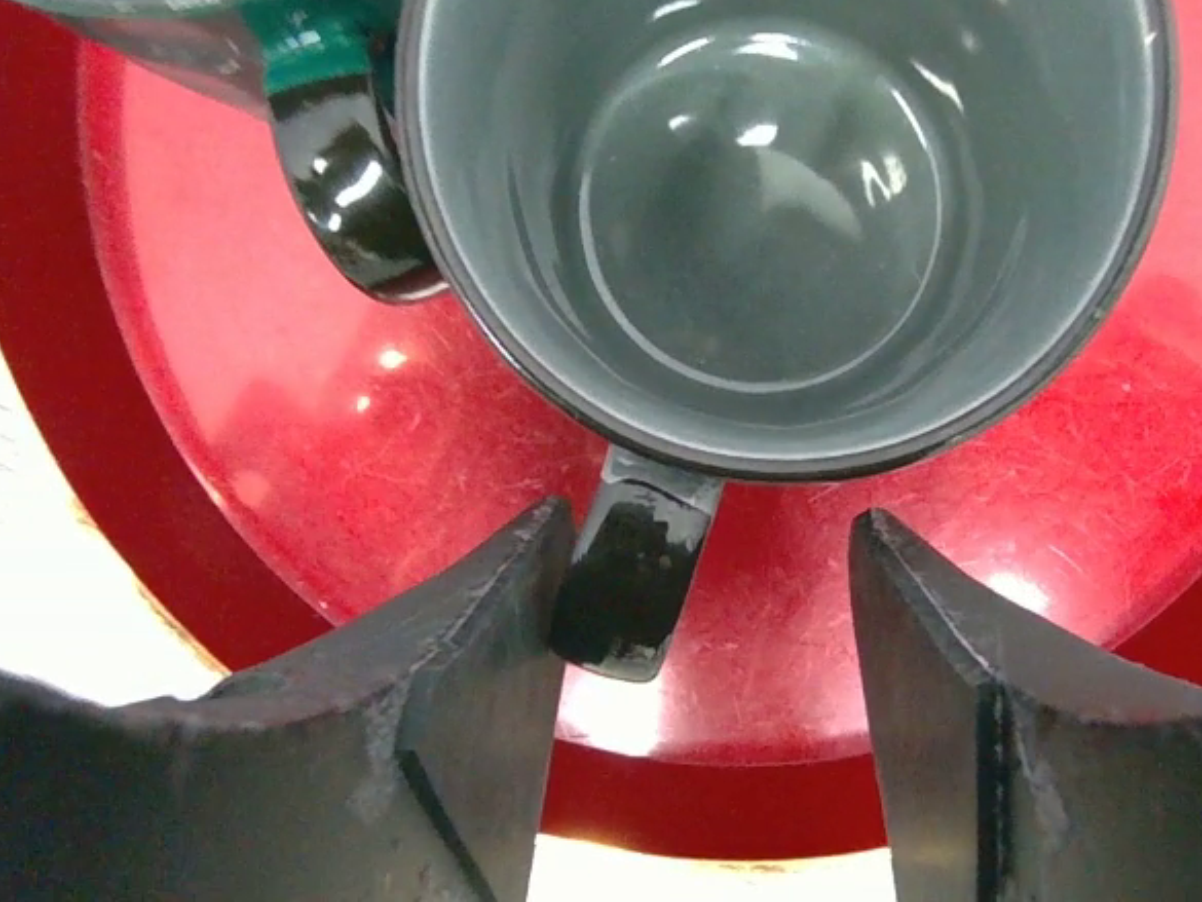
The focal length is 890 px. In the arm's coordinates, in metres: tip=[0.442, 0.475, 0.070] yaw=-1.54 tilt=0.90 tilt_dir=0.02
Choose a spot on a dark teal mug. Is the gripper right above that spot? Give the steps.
Dark teal mug: at (247, 3)
Where the gripper would land: (710, 527)
Gap right in the image ≈ -0.055 m
Gap up in the image ≈ 0.067 m
Image right, in the arm's axes = (cos(yaw), sin(yaw)) = (cos(-1.54), sin(-1.54)) = (0.031, -1.000)
Image up, in the arm's axes = (-sin(yaw), cos(yaw)) = (1.000, 0.031)
Move = gap right * image right + gap up * image up = -0.055 * (0.031, -1.000) + 0.067 * (1.000, 0.031) = (0.065, 0.057) m
Target = tip + move = (0.442, 0.475) + (0.065, 0.057) = (0.507, 0.532) m
Distance to move = sqrt(0.065^2 + 0.057^2) = 0.086 m
Lined up (within 0.02 m)? 0.086 >= 0.02, so no
